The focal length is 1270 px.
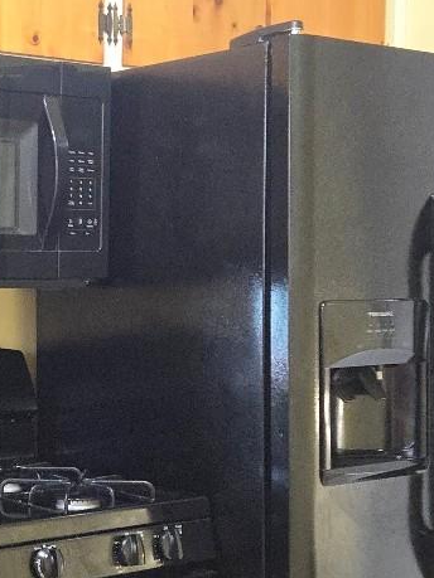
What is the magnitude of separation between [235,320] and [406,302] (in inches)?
10.6

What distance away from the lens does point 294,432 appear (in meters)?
1.83

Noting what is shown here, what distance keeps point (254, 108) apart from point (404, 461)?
593 millimetres

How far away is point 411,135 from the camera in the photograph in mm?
1976

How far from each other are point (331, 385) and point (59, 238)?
0.50 metres

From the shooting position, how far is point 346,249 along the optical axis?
1883mm

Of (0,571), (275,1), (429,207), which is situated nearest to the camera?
(0,571)

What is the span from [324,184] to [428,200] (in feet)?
0.71

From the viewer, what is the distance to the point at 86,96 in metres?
2.07

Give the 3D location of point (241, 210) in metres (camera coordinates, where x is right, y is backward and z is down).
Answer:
(0.04, -1.90, -0.12)

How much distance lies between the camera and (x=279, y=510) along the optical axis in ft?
6.08

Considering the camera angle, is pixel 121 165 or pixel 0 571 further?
pixel 121 165

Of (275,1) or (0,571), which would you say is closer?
(0,571)

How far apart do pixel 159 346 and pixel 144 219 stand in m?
0.21

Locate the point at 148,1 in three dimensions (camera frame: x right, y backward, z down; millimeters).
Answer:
(-123, -2272, -514)

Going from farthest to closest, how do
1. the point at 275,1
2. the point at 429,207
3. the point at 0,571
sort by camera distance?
the point at 275,1 → the point at 429,207 → the point at 0,571

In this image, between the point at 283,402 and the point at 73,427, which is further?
the point at 73,427

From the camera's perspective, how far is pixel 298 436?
183cm

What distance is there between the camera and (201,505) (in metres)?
1.93

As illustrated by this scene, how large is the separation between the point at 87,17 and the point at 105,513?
878 millimetres

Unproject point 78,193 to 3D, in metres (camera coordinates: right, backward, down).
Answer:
(-0.22, -2.06, -0.16)

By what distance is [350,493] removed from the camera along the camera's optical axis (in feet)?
6.22

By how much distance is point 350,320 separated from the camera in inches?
74.2
